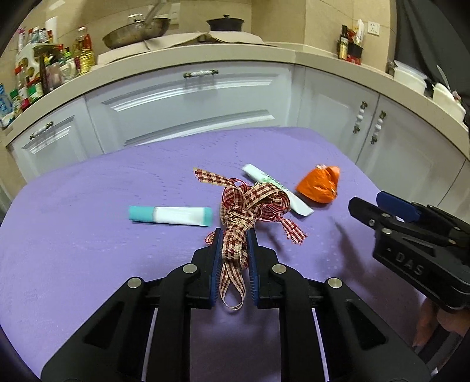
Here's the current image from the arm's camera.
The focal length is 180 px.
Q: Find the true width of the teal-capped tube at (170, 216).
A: roughly 1.9 cm
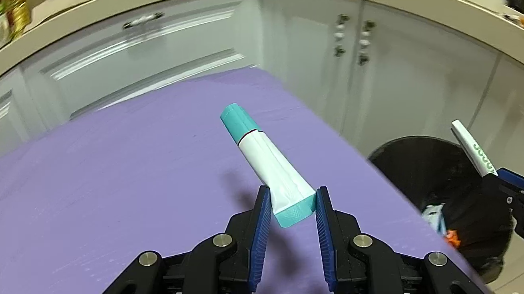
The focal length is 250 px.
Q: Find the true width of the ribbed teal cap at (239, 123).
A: roughly 1.7 cm
